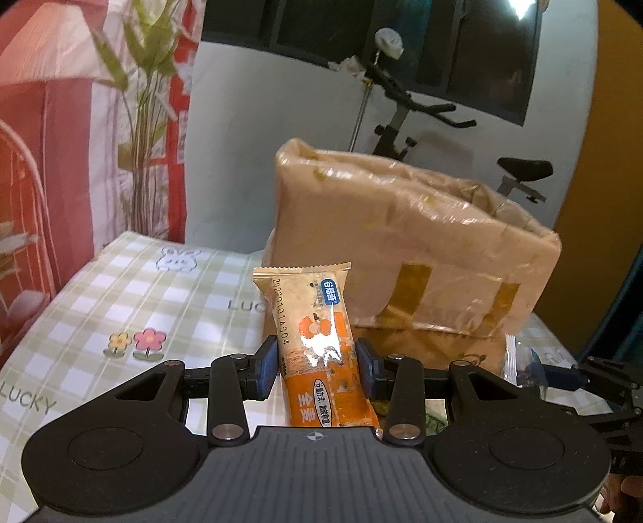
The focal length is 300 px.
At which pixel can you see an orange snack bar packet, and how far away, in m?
(314,341), 0.132 m

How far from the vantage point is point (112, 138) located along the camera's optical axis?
421 mm

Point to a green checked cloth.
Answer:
(141,305)

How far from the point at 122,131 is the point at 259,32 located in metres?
1.059

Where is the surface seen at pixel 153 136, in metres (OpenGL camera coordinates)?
(-0.364, 0.303, -0.554)

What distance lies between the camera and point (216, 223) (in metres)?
1.268

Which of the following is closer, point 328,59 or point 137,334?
point 137,334

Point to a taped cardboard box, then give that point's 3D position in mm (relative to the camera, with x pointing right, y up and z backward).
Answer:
(401,249), at (68, 18, -230)

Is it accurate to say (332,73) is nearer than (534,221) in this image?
No

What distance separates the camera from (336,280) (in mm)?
157

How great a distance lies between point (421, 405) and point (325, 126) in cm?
159.5

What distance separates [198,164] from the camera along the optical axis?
1056 mm

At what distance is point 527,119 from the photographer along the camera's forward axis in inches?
39.14

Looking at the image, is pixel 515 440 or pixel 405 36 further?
pixel 405 36

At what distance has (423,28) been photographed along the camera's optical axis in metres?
1.330

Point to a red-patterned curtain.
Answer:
(48, 160)

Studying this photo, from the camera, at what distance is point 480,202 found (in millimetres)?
385

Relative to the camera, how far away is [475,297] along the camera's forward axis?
0.838ft

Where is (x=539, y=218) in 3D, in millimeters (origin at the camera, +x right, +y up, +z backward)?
(1018, 244, -1068)

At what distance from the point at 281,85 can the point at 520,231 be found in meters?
1.264

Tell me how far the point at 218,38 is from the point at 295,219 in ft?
3.777
